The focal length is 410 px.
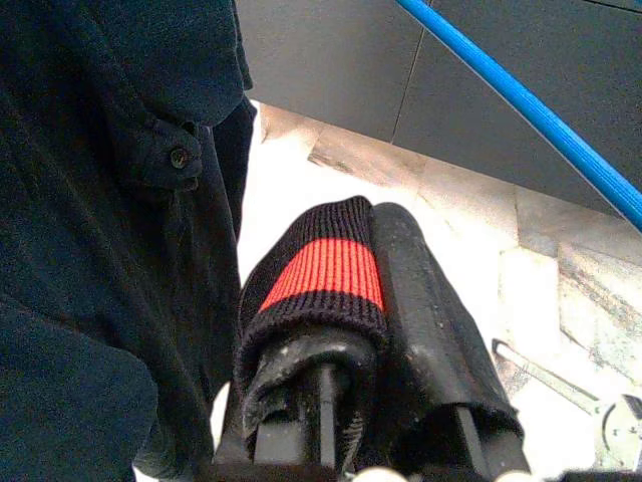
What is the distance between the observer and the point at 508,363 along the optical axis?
2.628 feet

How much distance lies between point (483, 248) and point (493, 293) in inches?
4.60

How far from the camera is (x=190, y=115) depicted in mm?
151

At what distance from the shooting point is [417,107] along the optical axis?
0.739 m

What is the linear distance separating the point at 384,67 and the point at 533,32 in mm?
232

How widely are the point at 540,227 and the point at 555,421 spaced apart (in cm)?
46.0

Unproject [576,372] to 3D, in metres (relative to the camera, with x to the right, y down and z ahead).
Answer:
(0.509, 0.270, 0.798)

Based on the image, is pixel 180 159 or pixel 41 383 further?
pixel 180 159

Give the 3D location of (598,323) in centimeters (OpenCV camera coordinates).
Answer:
(59.7, 18.9, 86.1)

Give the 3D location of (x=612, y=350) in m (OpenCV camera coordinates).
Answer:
(0.603, 0.237, 0.828)

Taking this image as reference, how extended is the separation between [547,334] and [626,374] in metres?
0.157

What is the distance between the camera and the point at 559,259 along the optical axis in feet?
3.109

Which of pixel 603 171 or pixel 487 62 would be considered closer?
pixel 603 171

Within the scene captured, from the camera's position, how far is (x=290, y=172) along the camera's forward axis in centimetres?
105.8

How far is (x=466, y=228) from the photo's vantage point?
3.220ft

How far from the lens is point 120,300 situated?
0.147m

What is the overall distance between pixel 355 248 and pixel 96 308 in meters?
0.114

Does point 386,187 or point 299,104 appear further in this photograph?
point 386,187

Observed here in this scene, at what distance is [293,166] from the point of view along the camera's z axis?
3.517ft

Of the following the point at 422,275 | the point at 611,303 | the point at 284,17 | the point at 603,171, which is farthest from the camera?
the point at 611,303

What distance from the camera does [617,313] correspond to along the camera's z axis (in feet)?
2.881

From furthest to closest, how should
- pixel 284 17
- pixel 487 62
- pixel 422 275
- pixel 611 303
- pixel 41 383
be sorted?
pixel 611 303 → pixel 284 17 → pixel 487 62 → pixel 41 383 → pixel 422 275

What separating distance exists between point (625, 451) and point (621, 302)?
0.575 meters
